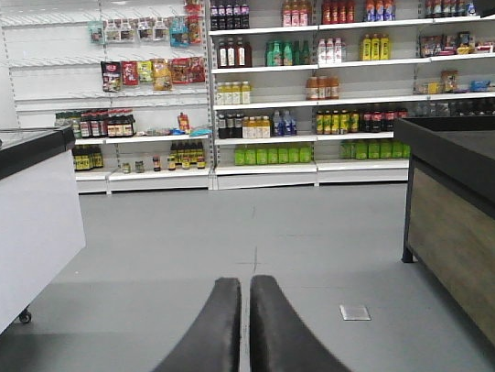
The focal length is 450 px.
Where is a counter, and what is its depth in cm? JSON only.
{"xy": [462, 230], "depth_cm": 166.9}
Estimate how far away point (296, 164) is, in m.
4.017
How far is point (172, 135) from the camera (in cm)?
389.8
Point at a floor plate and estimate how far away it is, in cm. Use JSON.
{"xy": [354, 312], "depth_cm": 192.8}
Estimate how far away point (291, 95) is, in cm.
403.6
